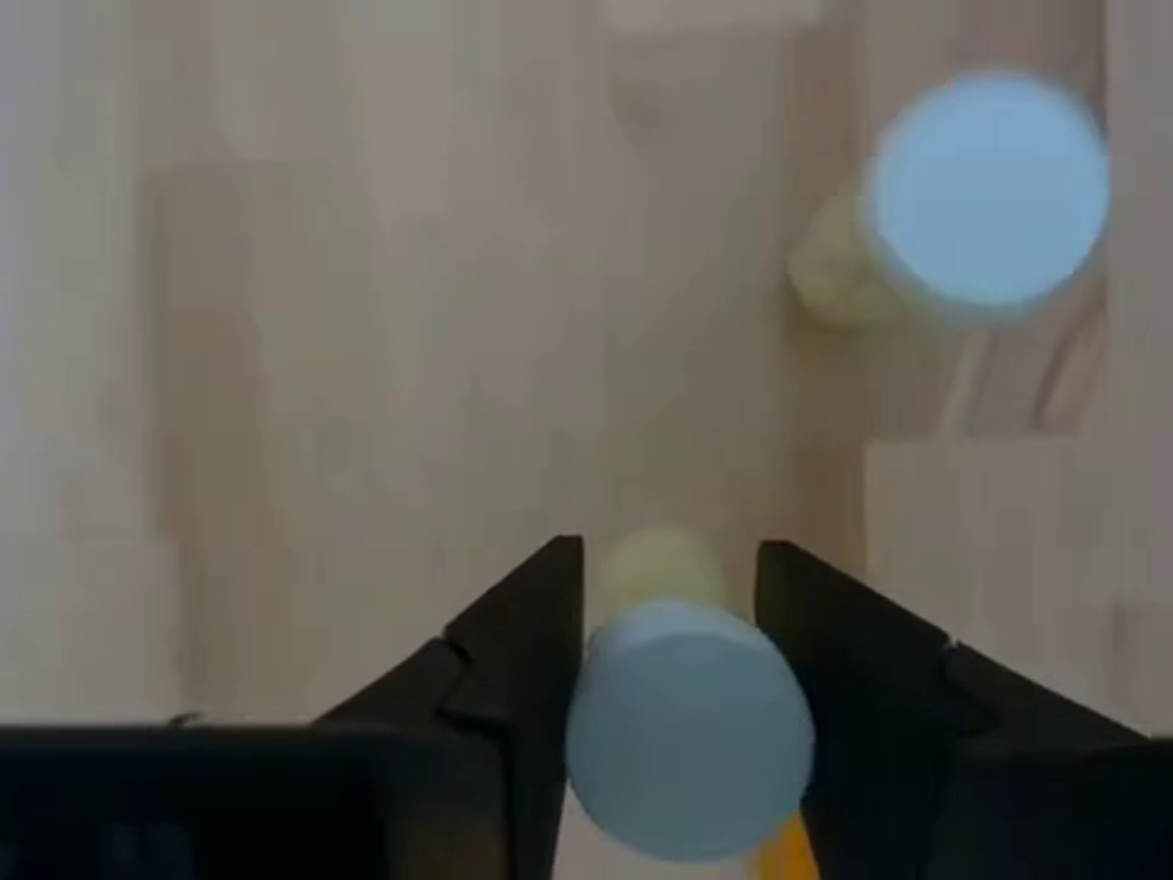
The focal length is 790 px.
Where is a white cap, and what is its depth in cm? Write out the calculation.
Position in the image: (986, 187)
Opposite edges: (906, 110), (1070, 274)
Span in the image = √((1070 − 906)² + (274 − 110)²) = 232 px
Physical span ≈ 2.7 cm
Depth = focal length × physical span / span in the image = 790 × 2.7 / 232 = 9.2 cm
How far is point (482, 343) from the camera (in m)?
0.156
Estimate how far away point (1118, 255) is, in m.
0.154
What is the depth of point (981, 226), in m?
0.091
